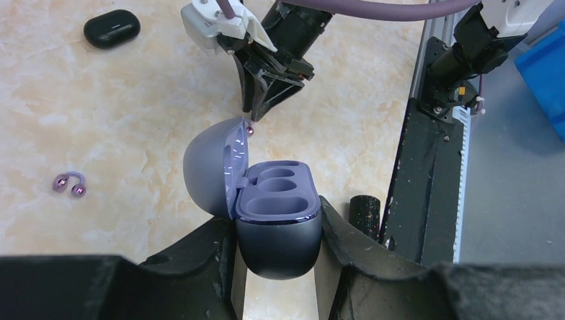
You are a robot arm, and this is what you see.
The charging case near [279, 243] is how far from the camera?
Answer: approx. 8.7 centimetres
Going by depth from the camera, is the black oval case near [112, 27] the nearer one relative to the spot at [191, 21]?
Answer: nope
The spot at [316, 249] or the spot at [528, 200]: which one is nearer the camera?
Answer: the spot at [316, 249]
Where along the depth axis is the spot at [354, 48], counting from the camera?
Answer: approx. 54.5 centimetres
depth of the spot at [145, 166] relative to the spot at [343, 230], how much more
Answer: approx. 25.1 centimetres
Give me the direct distance from the spot at [145, 166] to the spot at [343, 230].
Answer: approx. 30.6 centimetres
Range to the spot at [236, 243]?
Answer: approx. 10.7 centimetres
